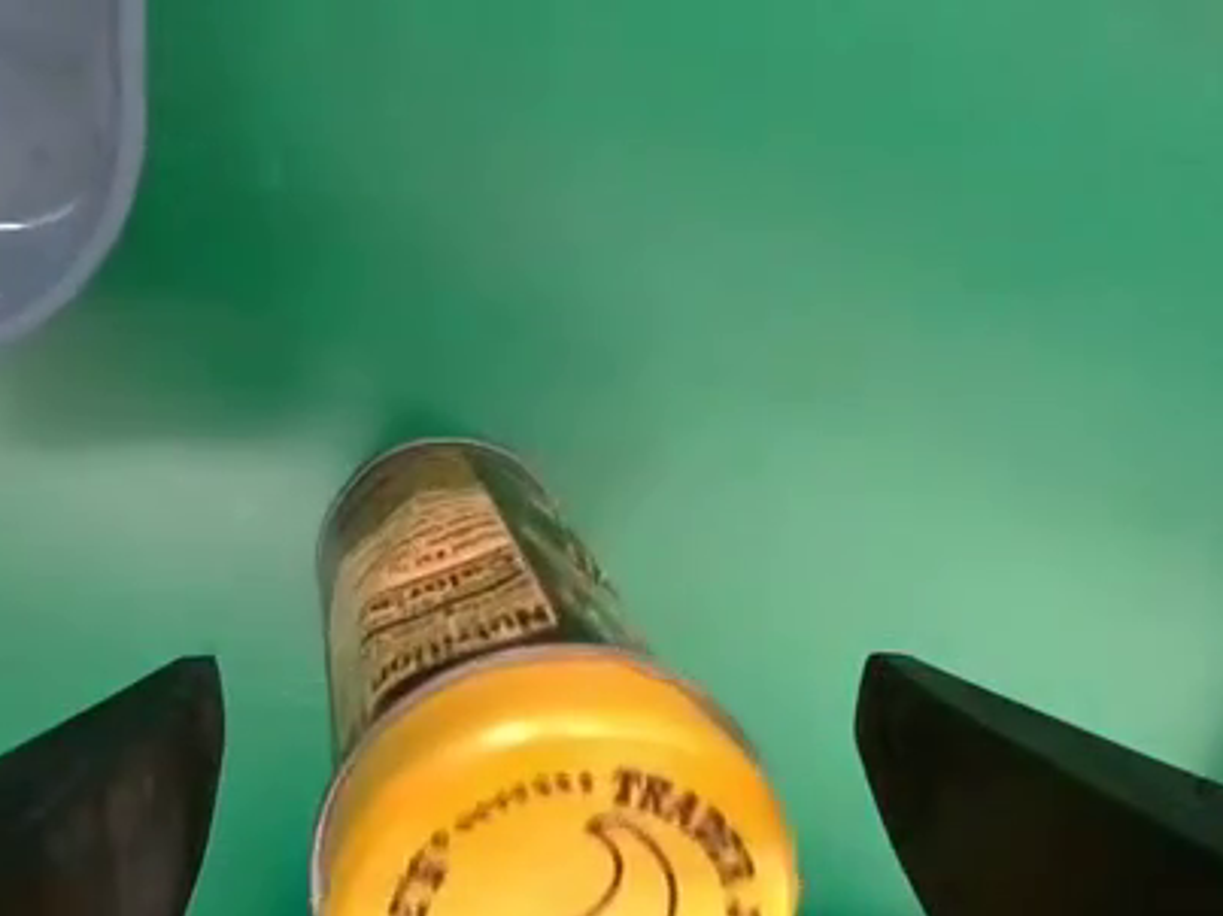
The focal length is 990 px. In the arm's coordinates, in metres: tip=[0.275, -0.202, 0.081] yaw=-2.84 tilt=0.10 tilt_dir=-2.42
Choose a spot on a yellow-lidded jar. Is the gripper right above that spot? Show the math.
Yellow-lidded jar: at (553, 868)
Spot straight below the gripper: (568, 709)
Error right in the picture ≈ -0.005 m
Error up in the picture ≈ -0.006 m
Picture right, in the arm's axes = (cos(yaw), sin(yaw)) = (cos(-2.84), sin(-2.84)) = (-0.955, -0.297)
Picture up, in the arm's axes = (-sin(yaw), cos(yaw)) = (0.297, -0.955)
Move = error right * picture right + error up * picture up = -0.005 * (-0.955, -0.297) + (-0.006) * (0.297, -0.955) = (0.003, 0.007) m
New position = tip + move = (0.275, -0.202) + (0.003, 0.007) = (0.278, -0.195) m
Length of the move = sqrt(0.003^2 + 0.007^2) = 0.008 m
Lined up (within 0.02 m)? 0.008 < 0.02, so yes
